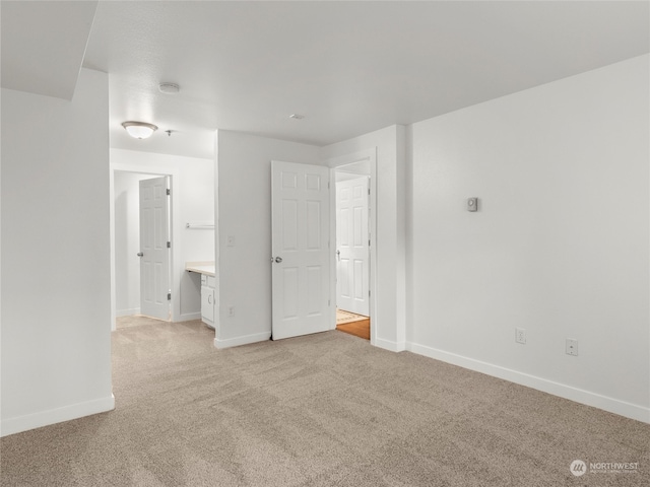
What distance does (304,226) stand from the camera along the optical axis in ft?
15.8

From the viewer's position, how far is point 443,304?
12.6 ft

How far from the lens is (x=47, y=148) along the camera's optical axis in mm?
2562

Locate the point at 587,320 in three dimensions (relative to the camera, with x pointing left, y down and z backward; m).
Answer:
(-1.87, 0.55, -2.84)

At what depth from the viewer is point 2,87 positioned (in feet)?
7.91

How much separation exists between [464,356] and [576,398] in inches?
36.9

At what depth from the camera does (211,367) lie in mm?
3664

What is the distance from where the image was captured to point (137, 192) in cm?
634

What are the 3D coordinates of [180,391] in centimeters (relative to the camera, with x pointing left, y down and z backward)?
(113, 115, -312)

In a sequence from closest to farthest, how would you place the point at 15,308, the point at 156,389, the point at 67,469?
the point at 67,469
the point at 15,308
the point at 156,389

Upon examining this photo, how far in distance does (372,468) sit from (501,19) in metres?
2.46

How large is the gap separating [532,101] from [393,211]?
1.57 meters

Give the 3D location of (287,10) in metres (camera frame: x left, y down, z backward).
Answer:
(0.19, -1.17, -2.00)

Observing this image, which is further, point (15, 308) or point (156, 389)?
point (156, 389)

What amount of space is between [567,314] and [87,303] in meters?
3.40

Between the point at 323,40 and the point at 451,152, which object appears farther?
the point at 451,152

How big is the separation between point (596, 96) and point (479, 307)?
6.01ft

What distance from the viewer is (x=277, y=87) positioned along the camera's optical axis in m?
3.06

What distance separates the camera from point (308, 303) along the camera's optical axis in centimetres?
485

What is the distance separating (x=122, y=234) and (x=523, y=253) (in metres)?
5.55

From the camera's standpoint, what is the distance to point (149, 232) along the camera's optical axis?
5.84 m

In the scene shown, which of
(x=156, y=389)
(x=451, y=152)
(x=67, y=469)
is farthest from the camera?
(x=451, y=152)

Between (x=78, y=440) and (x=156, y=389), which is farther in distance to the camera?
(x=156, y=389)
